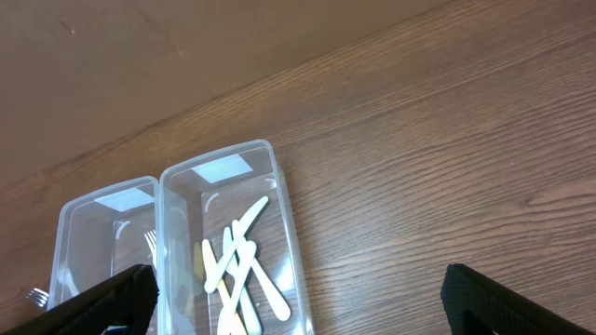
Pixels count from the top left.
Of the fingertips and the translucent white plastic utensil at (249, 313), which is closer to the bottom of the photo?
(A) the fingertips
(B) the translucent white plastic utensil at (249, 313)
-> B
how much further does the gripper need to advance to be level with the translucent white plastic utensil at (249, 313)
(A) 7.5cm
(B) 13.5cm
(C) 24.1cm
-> C
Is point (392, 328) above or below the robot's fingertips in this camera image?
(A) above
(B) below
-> B
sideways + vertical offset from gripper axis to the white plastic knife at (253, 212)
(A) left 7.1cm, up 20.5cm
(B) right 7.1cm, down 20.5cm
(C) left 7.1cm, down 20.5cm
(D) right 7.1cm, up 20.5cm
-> C
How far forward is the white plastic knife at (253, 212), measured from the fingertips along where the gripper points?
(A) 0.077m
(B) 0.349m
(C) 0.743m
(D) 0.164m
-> B
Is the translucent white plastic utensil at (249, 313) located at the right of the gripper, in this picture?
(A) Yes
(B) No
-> B
